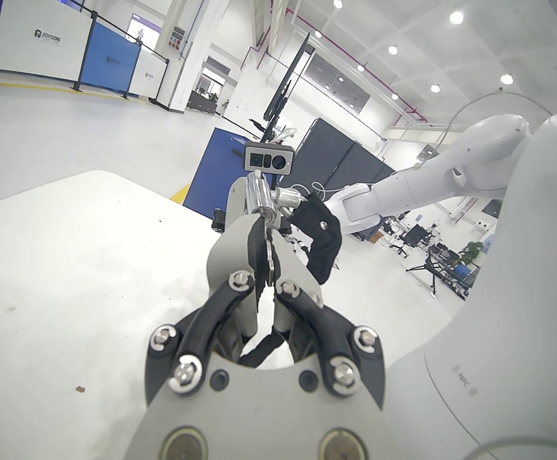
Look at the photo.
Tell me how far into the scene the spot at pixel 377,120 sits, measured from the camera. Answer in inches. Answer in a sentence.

The camera sees the spot at pixel 377,120 at a depth of 281.6in.

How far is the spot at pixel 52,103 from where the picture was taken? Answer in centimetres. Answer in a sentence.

In camera coordinates, the spot at pixel 52,103 has a depth of 224.8cm.

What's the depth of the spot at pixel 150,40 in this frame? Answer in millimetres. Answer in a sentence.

The spot at pixel 150,40 appears at a camera distance of 4933mm.

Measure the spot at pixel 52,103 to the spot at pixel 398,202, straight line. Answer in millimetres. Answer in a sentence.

The Euclidean distance from the spot at pixel 52,103 to the spot at pixel 398,202 measures 3694mm.

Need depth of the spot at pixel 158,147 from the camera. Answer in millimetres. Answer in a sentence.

The camera is separated from the spot at pixel 158,147 by 2924mm.

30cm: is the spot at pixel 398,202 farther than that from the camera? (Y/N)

Y.

